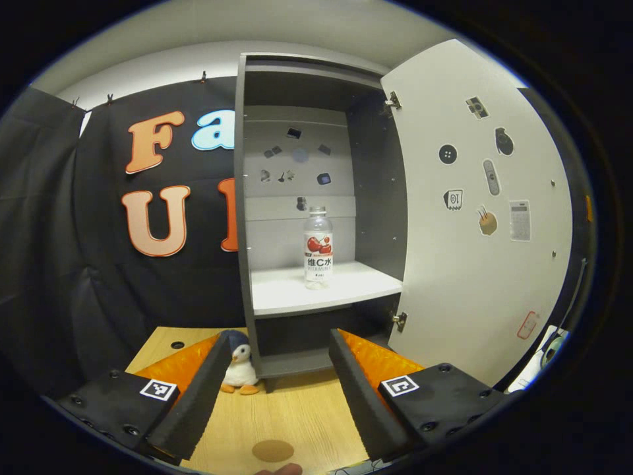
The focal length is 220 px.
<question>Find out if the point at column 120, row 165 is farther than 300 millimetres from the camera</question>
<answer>yes</answer>
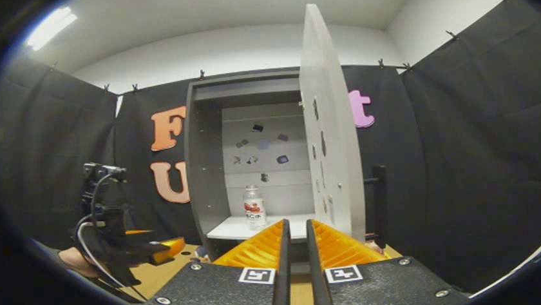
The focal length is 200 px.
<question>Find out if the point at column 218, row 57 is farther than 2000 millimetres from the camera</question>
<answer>no</answer>
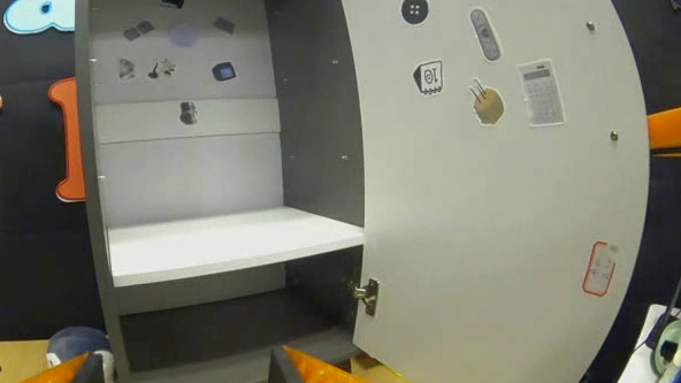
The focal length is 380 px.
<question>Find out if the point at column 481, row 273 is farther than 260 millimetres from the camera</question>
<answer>yes</answer>
